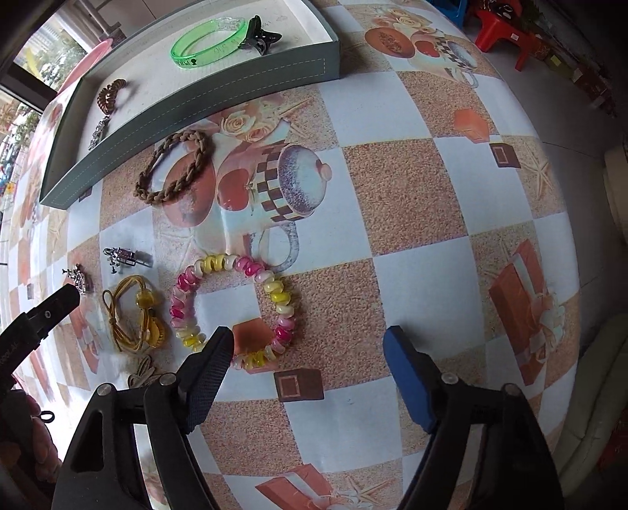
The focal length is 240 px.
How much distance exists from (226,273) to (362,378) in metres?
0.095

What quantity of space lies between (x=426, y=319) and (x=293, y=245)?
8.3 cm

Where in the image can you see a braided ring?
[177, 167]

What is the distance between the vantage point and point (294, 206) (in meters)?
0.128

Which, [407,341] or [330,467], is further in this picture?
[330,467]

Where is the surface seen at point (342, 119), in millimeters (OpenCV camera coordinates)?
(22, -93, 129)

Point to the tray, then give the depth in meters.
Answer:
[204,94], 0.114 meters

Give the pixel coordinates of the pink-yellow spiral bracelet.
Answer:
[236,310]

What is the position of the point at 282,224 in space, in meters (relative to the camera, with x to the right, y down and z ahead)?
(-0.013, -0.023, 0.128)

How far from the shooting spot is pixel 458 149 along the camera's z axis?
0.398 ft

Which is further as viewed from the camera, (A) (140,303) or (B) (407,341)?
(A) (140,303)

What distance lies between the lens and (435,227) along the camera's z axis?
0.121m

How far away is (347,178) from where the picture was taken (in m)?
0.127

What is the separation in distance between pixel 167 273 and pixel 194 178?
0.062 m

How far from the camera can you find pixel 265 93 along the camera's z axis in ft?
0.435

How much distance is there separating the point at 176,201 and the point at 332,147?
103mm

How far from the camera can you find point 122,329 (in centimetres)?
13.3

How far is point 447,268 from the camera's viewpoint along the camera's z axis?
0.391ft

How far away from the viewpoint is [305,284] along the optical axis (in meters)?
0.125
